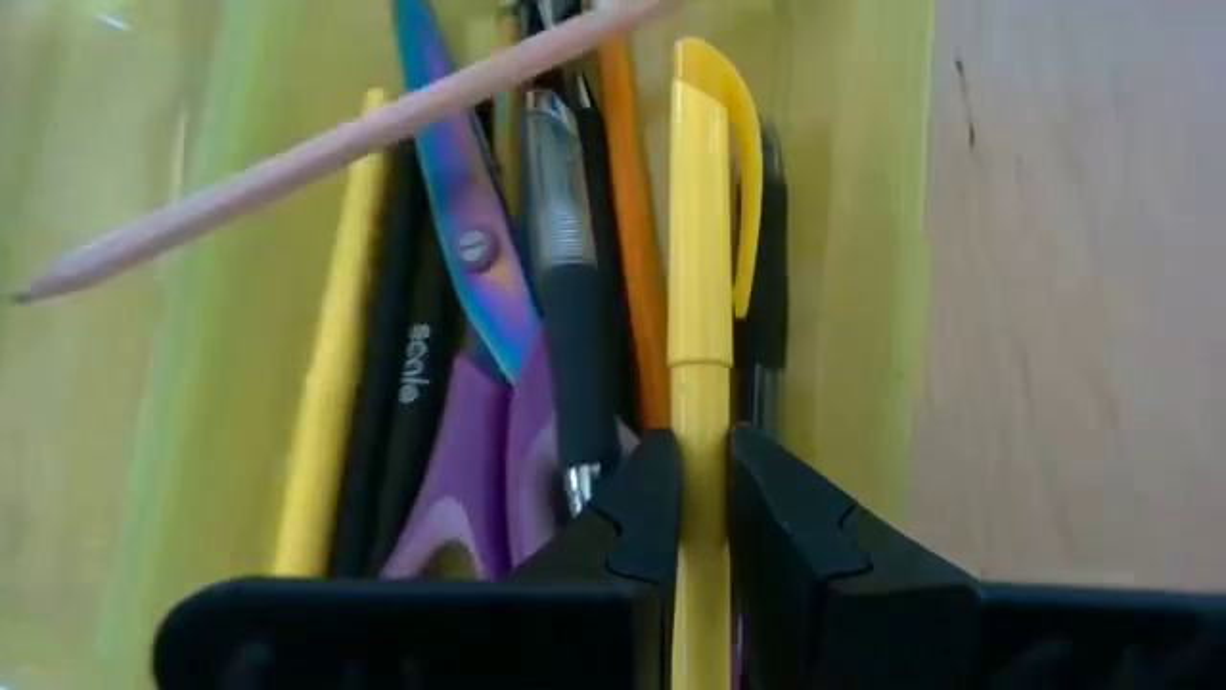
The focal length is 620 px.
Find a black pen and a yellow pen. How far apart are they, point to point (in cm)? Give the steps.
Black pen: pixel (759, 351), depth: about 12.9 cm
Yellow pen: pixel (330, 386), depth: about 14.6 cm
Gap in the image plane: about 9.8 cm
Depth gap = 14.6 - 12.9 = 1.7 cm
Distance = sqrt(gap in the image plane^2 + depth gap^2) = sqrt(9.8^2 + 1.7^2) = 9.9 cm
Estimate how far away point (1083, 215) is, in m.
0.13
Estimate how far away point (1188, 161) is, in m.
0.12
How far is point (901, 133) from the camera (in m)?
0.14
